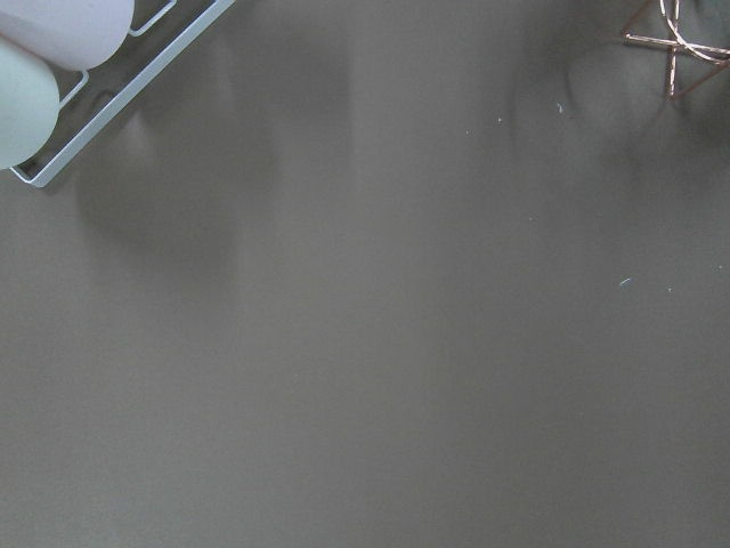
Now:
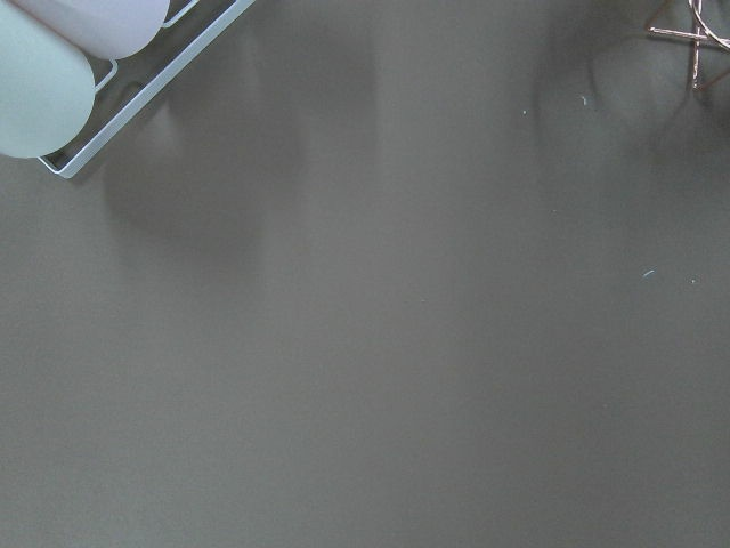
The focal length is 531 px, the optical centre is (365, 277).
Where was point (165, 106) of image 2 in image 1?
[137, 115]
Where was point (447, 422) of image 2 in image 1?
[421, 432]
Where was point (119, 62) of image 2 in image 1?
[90, 71]
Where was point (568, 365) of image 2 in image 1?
[542, 374]
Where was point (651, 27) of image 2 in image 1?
[627, 34]
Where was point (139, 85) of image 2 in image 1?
[111, 93]
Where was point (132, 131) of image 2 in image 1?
[105, 140]
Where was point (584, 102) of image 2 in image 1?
[560, 109]
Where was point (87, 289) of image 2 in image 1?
[60, 299]
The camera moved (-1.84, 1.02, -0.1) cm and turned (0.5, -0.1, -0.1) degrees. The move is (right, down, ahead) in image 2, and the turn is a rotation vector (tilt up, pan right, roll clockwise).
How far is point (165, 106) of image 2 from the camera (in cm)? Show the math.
In image 1: (137, 115)
Lens distortion: small
Without the rotation = (137, 115) rotated by (-0.5, 0.1, 0.1) degrees = (139, 120)
Parallax in x = 139 - 165 = -26 px
Pixels from centre = 139 - 365 = -226 px
Depth = (focal length × move right - pixels from centre × move ahead) / parallax = (531 × (-1.84) - (-226) × (-0.1)) / (-26) = (-977.04 - 22.6) / (-26) = -999.64 / (-26) = 38.4 cm
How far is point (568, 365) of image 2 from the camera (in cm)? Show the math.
In image 1: (542, 374)
Lens distortion: small
Without the rotation = (542, 374) rotated by (-0.5, 0.1, 0.1) degrees = (543, 379)
Parallax in x = 543 - 568 = -25 px
Pixels from centre = 543 - 365 = 178 px
Depth = (focal length × move right - pixels from centre × move ahead) / parallax = (531 × (-1.84) - 178 × (-0.1)) / (-25) = (-977.04 - (-17.8)) / (-25) = -959.24 / (-25) = 38.4 cm
